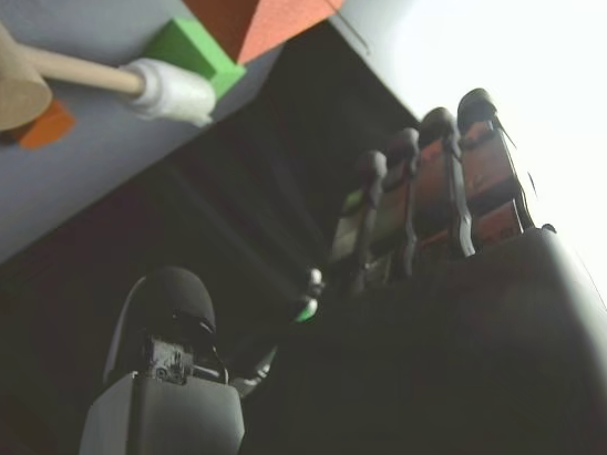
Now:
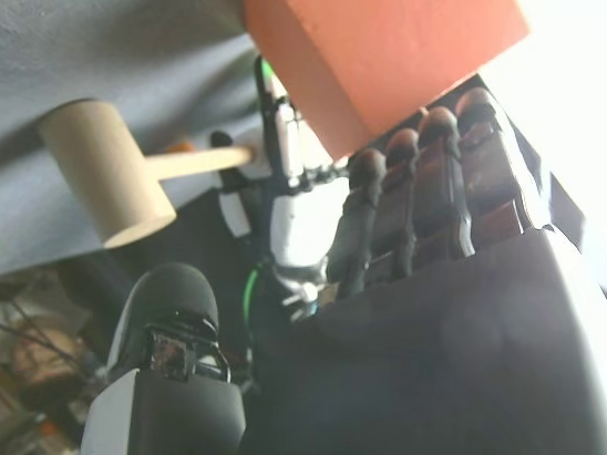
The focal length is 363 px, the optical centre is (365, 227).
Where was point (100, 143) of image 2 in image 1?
out of view
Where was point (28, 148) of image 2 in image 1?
out of view
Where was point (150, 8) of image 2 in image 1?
out of view
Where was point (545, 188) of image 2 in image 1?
hidden
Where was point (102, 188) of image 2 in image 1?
out of view
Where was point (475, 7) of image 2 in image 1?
out of view
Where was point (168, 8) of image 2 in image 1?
out of view
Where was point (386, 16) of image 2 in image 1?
out of view
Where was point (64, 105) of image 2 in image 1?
out of view
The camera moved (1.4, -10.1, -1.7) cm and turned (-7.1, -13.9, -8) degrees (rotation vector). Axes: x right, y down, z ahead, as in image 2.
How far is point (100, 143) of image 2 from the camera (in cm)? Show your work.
Match in image 1: out of view, so can't triangulate
Depth by eye ≈ 19.2 cm
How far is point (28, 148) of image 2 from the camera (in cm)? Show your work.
Match in image 1: out of view, so can't triangulate
Depth by eye ≈ 20.3 cm
